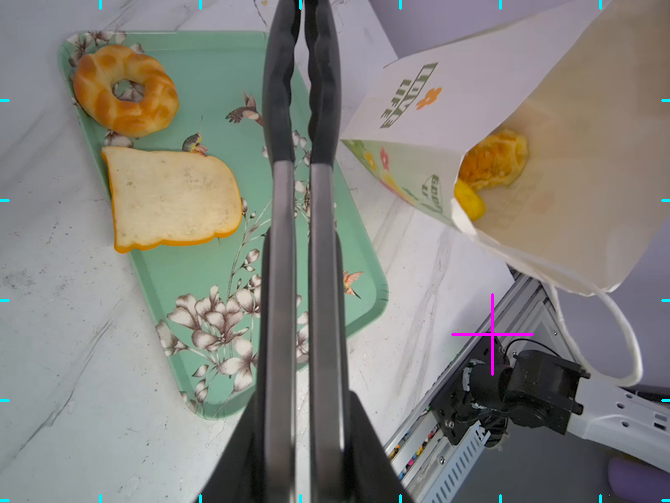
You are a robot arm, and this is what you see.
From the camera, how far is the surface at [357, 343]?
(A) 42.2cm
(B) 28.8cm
(A)
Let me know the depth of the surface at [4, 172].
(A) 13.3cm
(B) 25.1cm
(B)
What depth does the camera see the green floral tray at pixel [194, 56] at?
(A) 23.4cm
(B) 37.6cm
(B)
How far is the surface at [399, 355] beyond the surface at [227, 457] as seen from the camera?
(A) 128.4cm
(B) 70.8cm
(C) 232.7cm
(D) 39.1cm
(D)
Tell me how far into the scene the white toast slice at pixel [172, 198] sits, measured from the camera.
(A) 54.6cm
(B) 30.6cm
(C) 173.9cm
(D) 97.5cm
(B)
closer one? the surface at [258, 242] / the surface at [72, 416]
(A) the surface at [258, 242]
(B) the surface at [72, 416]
(B)
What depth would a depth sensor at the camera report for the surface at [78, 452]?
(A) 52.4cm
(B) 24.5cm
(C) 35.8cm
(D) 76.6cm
(B)
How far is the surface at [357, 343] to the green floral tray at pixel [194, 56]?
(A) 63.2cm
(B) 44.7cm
(B)
